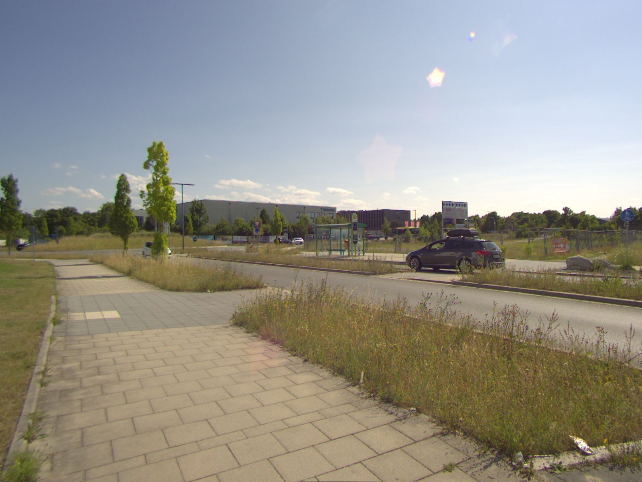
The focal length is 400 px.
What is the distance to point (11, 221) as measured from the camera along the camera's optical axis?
129ft

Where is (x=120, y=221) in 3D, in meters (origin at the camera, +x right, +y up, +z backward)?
(-13.83, 1.26, -28.14)

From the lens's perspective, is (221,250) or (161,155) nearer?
(161,155)

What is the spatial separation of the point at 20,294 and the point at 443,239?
15.9 metres

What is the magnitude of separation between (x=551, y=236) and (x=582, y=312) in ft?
65.8

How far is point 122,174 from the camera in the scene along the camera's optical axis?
2868cm

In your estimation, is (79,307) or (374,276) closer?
(79,307)

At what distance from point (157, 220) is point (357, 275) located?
33.7 feet

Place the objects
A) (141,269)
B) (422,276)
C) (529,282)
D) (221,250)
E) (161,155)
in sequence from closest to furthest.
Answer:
(529,282) → (422,276) → (141,269) → (161,155) → (221,250)

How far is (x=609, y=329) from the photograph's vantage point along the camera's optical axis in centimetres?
619

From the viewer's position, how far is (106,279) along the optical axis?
49.2ft

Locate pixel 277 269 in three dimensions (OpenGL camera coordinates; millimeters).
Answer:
(-1996, -1293, -18512)

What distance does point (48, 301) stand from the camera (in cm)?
921

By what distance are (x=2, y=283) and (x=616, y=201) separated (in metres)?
26.3

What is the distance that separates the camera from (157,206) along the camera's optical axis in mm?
19249

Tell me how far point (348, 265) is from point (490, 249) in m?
6.04

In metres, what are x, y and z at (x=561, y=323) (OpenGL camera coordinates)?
(4.27, -1.41, -6.78)

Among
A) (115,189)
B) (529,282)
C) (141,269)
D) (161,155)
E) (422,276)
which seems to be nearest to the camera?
(529,282)

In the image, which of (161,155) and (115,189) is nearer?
(161,155)

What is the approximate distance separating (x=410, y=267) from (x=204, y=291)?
9.09 metres

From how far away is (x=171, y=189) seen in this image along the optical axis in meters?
19.6

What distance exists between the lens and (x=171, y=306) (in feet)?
30.1

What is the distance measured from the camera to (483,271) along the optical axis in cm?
1202
